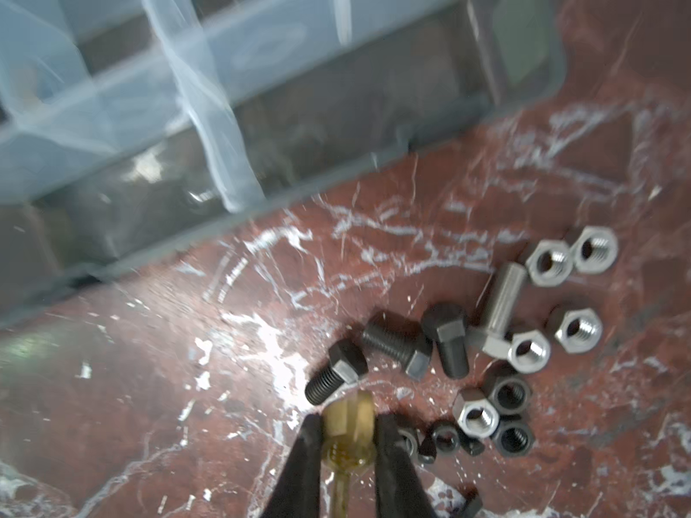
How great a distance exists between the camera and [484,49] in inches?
6.23

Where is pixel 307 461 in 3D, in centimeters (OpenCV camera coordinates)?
(-0.9, 4.6, 7.1)

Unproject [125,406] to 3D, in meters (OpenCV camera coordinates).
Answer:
(-0.155, 0.097, 0.204)

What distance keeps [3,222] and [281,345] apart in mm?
196

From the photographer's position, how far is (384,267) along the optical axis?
182mm

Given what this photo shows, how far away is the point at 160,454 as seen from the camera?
20.7 centimetres

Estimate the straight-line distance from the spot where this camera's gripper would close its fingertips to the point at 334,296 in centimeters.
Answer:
9.7

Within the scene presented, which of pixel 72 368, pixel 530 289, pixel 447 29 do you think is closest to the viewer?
pixel 447 29

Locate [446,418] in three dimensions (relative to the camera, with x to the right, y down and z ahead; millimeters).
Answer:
(67, 100, 194)

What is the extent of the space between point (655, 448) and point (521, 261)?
15.1cm

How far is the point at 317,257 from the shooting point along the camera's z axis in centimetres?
18.3

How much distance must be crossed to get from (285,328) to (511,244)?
14.9cm

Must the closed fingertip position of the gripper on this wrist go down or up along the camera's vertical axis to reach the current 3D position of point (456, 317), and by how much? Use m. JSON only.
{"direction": "up", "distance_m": 0.021}

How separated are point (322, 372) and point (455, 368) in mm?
81

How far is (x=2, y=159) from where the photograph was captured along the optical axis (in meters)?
0.133

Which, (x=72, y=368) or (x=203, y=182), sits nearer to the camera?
(x=203, y=182)

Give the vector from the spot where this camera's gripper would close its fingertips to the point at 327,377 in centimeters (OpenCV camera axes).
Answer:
(-1.0, 1.6, 8.2)

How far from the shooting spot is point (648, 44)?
16.0cm

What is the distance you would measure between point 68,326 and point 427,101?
0.269 meters

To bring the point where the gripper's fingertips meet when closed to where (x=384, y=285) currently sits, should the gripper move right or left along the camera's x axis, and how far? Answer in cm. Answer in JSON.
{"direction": "right", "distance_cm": 2.6}

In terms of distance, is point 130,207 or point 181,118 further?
point 130,207

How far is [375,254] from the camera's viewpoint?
182 mm

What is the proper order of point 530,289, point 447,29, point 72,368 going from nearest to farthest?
point 447,29 → point 530,289 → point 72,368

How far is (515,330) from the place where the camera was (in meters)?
0.177

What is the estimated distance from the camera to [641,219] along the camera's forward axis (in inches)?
6.77

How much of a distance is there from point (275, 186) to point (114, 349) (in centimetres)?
15.3
